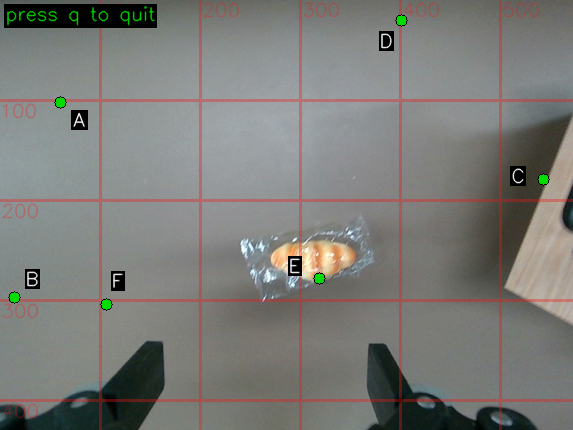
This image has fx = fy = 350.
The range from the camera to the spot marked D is 519 millimeters.
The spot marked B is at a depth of 570 millimeters.
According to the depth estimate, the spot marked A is 533 millimeters from the camera.
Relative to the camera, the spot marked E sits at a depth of 539 millimeters.
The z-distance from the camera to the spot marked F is 571 millimeters.
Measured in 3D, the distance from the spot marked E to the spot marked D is 410 millimeters.
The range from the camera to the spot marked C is 551 millimeters.
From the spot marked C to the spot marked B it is 880 millimeters.
